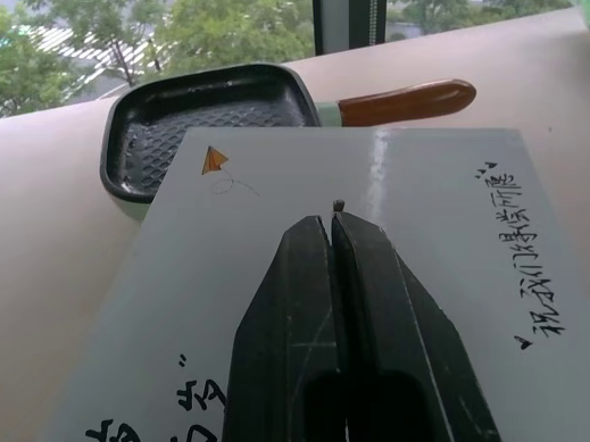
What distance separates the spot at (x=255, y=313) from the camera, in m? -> 0.070
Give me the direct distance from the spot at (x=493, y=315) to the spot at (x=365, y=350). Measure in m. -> 0.058
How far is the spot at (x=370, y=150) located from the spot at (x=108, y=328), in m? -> 0.095
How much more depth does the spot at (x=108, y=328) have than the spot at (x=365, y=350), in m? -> 0.043
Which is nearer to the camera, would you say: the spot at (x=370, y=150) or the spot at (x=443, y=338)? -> spot at (x=443, y=338)
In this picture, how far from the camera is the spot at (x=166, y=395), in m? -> 0.093
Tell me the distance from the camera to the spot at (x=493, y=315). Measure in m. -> 0.106
